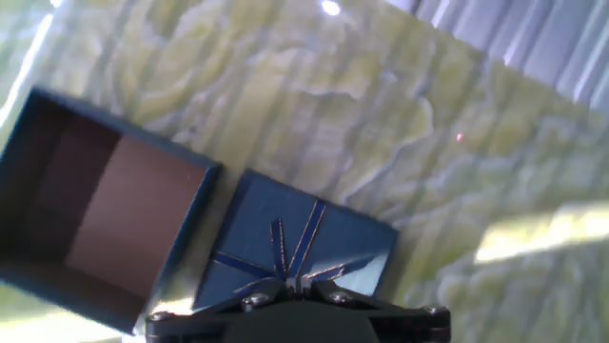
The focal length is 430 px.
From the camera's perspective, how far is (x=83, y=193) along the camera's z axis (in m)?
0.405

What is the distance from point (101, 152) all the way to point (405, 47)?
30.3 centimetres

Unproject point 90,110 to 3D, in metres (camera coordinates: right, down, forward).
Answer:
(-0.194, -0.051, 0.387)

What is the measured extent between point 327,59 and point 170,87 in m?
0.150

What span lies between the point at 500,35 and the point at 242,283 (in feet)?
1.091

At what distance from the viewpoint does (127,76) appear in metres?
0.403

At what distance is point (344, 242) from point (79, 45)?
306 mm

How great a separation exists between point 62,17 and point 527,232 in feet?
1.584

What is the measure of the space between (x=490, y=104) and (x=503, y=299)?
0.619 feet

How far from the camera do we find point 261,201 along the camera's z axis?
0.391 meters

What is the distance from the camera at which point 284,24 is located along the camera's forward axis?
403mm

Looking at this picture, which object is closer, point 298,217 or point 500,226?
point 298,217

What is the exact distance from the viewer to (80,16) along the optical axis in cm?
40.0

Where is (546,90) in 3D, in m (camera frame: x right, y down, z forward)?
(0.227, -0.074, 0.411)

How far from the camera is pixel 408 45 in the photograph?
406 millimetres

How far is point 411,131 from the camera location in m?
0.410

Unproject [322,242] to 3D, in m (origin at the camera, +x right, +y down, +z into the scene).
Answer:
(0.013, 0.068, 0.390)

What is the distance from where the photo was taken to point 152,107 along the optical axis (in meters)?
0.405

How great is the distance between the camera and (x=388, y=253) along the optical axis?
0.398 m
